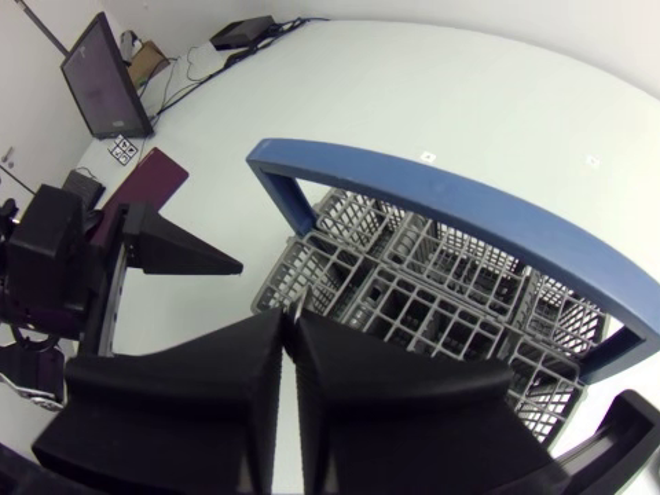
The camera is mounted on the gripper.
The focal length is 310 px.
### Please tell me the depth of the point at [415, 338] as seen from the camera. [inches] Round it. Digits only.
7

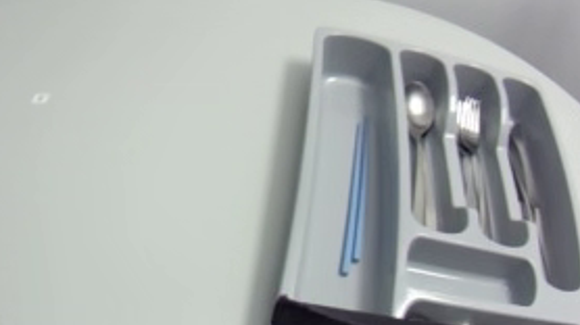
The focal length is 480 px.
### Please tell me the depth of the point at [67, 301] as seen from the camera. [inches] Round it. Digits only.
13

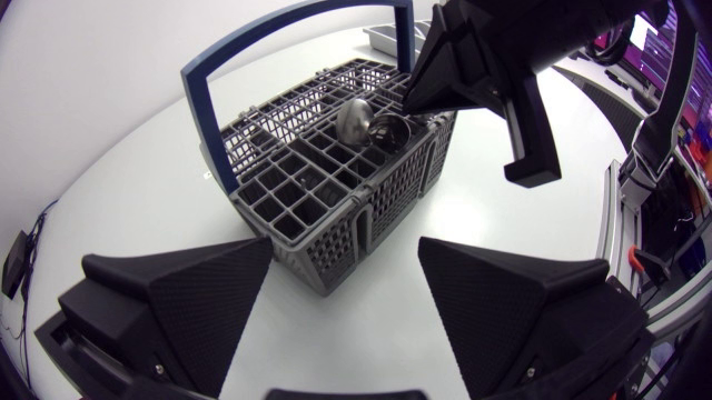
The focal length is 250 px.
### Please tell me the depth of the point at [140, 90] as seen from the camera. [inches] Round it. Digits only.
18

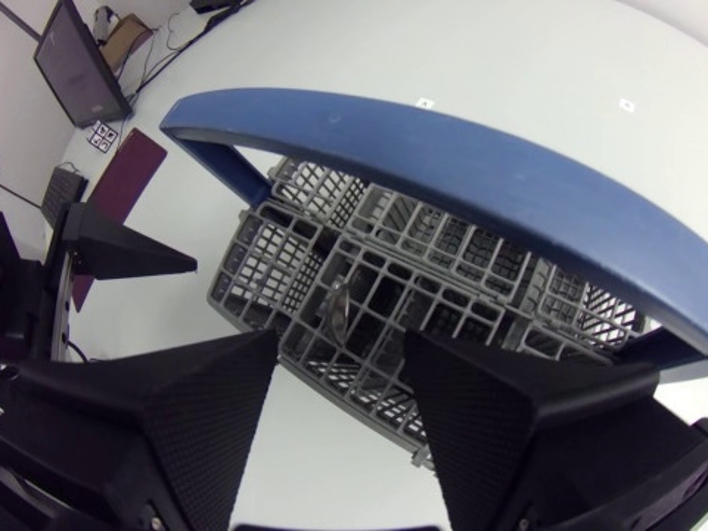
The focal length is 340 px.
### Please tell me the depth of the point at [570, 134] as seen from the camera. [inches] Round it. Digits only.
10

